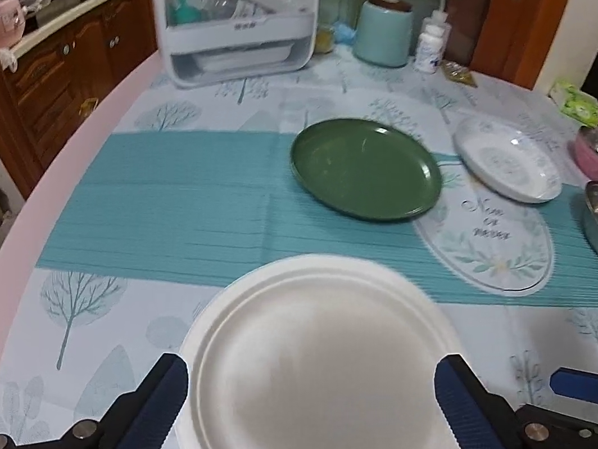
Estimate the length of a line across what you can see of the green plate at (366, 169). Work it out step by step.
Physical span ≈ 17.6 cm
Opposite edges: (291, 145), (440, 194)
Span in the image = √((440 − 291)² + (194 − 145)²) = 157 px
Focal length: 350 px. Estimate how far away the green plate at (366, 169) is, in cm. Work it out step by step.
Distance = focal length × physical span ÷ span in the image = 350 × 17.6 ÷ 157 = 39.2 cm
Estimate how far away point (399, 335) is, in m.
0.279
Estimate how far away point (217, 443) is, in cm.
20.9
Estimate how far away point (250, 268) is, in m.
0.305
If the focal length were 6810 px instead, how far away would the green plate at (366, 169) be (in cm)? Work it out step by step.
Distance = focal length × physical span ÷ span in the image = 6810 × 17.6 ÷ 157 = 763.4 cm
